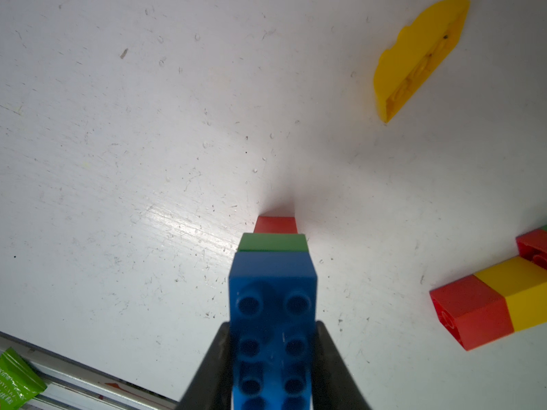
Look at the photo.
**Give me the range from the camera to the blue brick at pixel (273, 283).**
79 millimeters

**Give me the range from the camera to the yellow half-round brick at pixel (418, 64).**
137 millimeters

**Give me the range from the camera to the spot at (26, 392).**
236 millimeters

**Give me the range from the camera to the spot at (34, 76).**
175 millimeters

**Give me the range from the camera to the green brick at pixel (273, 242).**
106 millimeters

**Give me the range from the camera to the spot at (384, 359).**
228 millimeters

